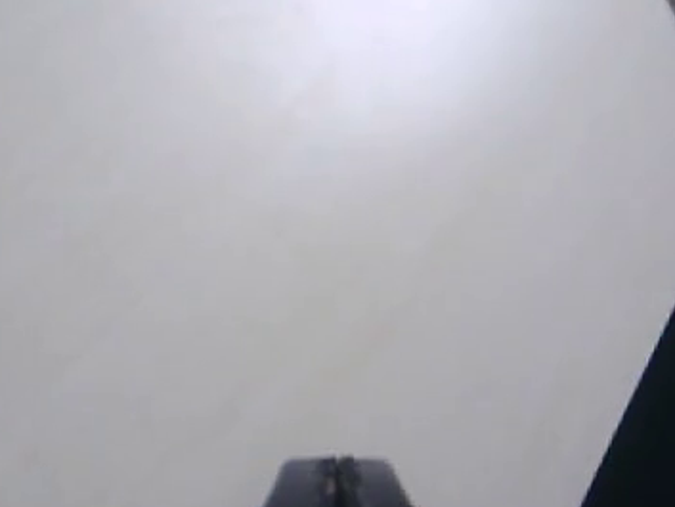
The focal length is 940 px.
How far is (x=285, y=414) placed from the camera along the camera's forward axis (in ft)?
1.28

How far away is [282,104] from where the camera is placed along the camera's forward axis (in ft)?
1.38

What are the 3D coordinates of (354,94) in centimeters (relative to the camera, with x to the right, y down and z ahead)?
(0.8, -7.6, 45.2)

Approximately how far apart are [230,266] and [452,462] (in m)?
0.15

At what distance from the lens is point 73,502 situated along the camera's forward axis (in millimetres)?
325

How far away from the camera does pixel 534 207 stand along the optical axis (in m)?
0.53

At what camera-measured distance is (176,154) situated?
1.247 feet

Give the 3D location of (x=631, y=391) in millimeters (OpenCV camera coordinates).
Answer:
(173, 81, 552)

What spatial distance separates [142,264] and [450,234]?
6.99 inches

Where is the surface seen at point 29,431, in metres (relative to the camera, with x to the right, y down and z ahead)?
(-0.105, 0.061, 0.319)

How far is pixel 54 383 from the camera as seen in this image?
0.33m

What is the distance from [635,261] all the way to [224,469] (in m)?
0.33

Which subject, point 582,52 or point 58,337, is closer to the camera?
point 58,337

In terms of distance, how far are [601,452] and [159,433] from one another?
27.9 centimetres

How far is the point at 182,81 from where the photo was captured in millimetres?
388

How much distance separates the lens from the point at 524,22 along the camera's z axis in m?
0.56

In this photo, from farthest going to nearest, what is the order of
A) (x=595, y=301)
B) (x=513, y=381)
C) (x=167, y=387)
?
(x=595, y=301), (x=513, y=381), (x=167, y=387)

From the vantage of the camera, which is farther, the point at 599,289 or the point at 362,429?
the point at 599,289

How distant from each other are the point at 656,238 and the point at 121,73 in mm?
377

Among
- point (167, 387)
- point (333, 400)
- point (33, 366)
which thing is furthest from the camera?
point (333, 400)

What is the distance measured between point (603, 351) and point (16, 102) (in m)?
0.35

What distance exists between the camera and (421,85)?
0.48 meters

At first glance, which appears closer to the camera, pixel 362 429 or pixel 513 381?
pixel 362 429
